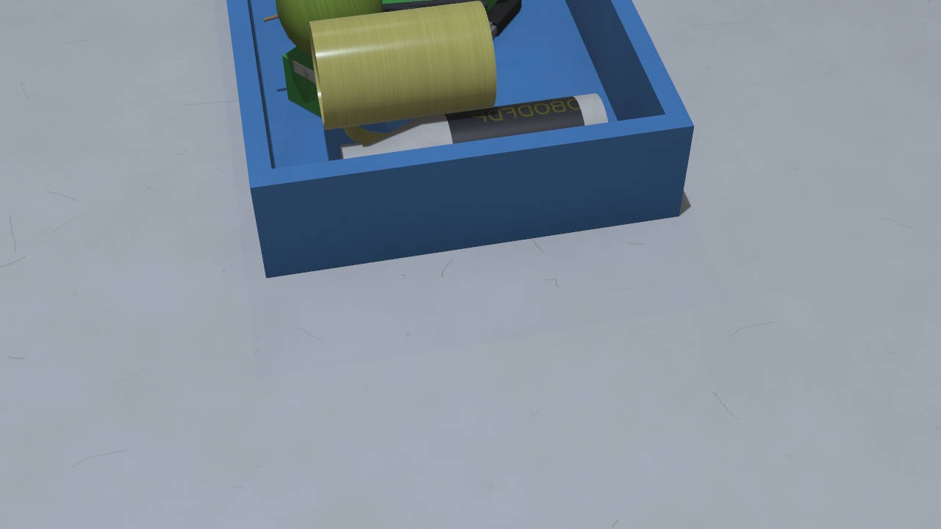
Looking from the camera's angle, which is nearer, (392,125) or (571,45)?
(392,125)

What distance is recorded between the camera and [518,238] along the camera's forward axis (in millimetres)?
780

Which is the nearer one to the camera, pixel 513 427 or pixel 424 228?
pixel 513 427

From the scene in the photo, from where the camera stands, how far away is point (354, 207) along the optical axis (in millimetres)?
732

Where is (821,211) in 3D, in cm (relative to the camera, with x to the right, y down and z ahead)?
(22.2, -3.3, 79.8)

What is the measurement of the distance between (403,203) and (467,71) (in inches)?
3.48

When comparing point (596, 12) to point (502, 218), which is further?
point (596, 12)

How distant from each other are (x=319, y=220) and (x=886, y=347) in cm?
33.4

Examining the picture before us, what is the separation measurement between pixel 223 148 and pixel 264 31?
12.5 cm

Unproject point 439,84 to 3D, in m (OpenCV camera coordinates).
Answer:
(-0.018, -0.107, 0.751)

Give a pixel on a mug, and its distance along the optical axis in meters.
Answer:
(402,66), 0.743 meters

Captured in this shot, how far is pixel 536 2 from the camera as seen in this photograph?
946mm

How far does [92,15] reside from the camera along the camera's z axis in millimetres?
941

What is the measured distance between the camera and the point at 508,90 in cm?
87.6

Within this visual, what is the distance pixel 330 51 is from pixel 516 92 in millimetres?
177

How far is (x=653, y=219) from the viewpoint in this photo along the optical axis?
792 mm

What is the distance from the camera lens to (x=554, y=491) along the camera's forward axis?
0.66 m

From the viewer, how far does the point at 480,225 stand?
764 millimetres
